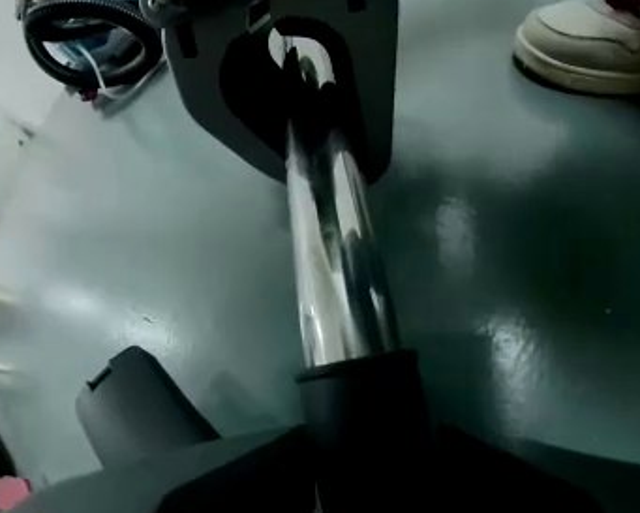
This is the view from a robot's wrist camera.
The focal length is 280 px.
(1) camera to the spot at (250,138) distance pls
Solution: 5.5 in or so.
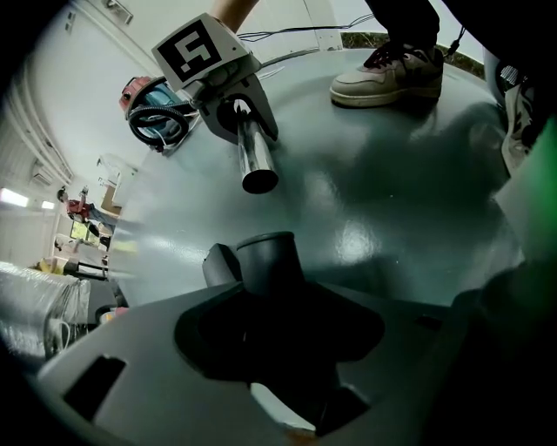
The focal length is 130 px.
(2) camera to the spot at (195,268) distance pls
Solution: 7.6 in or so.
